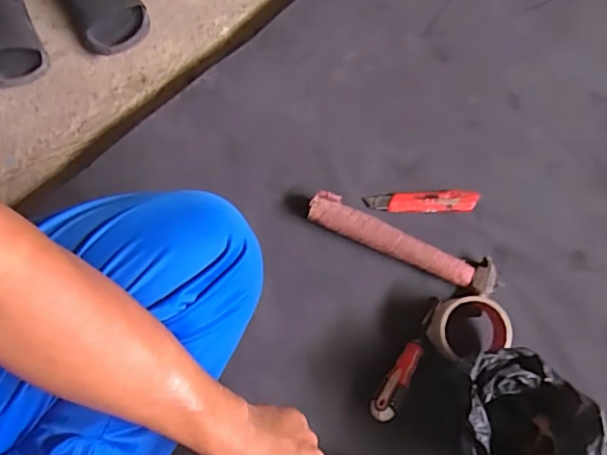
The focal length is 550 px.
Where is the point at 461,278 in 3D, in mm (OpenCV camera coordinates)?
(206, 67, 728)

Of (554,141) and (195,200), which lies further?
(554,141)

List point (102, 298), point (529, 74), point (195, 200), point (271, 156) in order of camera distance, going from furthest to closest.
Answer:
1. point (529, 74)
2. point (271, 156)
3. point (195, 200)
4. point (102, 298)

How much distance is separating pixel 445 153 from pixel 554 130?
0.180 m

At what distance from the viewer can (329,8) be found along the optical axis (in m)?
0.886

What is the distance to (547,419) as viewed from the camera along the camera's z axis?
65.0 centimetres

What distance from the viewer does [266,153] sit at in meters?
0.780

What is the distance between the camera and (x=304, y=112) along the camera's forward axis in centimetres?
81.3

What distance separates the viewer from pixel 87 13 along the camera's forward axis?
83.2 cm

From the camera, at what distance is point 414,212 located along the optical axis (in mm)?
773

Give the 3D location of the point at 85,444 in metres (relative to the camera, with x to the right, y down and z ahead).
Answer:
(-0.186, 0.185, 0.454)

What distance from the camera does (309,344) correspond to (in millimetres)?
677

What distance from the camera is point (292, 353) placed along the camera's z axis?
670 mm

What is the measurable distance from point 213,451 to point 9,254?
23.4 cm

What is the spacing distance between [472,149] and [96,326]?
0.621 metres

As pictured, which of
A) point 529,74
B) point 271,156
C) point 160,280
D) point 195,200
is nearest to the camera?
point 160,280

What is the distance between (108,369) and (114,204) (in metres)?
0.162

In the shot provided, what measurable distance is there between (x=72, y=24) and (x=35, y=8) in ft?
0.280

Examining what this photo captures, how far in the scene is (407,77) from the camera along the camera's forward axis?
0.855 m

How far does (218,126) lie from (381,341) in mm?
374

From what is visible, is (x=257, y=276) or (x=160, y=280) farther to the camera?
(x=257, y=276)

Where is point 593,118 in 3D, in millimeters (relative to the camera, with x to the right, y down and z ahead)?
(437, -166, 856)

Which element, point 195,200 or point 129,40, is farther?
point 129,40
